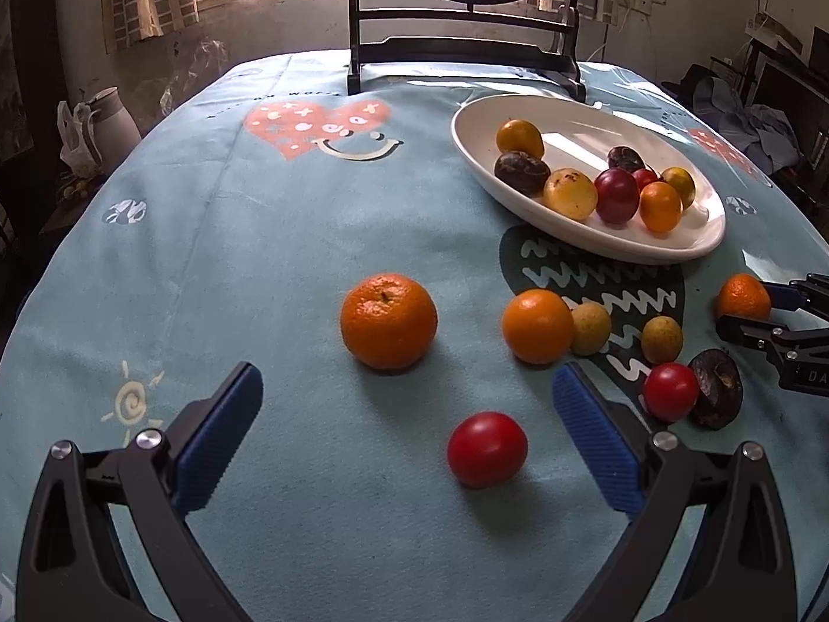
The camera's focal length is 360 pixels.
<question>If this image were a map with north pointing down, which of the large orange fruit at (388, 314) or the red tomato at (486, 452) would lie further north?
1: the red tomato
2: the large orange fruit</question>
<answer>1</answer>
<question>If the photo is rotated 90 degrees clockwise, which ends up farther right: the large orange fruit at (388, 314) or the red tomato at (486, 452)?
1: the large orange fruit
2: the red tomato</question>
<answer>1</answer>
